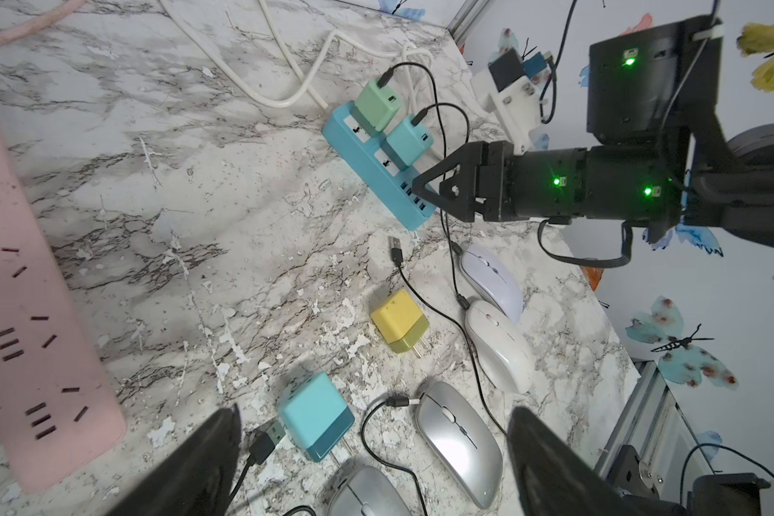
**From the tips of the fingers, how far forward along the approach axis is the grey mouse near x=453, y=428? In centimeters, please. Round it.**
about 13 cm

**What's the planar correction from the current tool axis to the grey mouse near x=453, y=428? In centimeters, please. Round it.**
right: 8 cm / down: 19 cm

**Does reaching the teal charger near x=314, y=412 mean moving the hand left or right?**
left

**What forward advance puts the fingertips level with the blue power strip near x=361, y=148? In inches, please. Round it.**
about 12 in

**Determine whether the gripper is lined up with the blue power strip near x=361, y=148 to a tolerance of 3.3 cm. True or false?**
true

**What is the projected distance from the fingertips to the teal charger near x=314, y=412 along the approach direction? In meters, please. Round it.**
about 0.09 m

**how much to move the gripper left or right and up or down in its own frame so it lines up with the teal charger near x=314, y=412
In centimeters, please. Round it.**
left: 4 cm / down: 12 cm

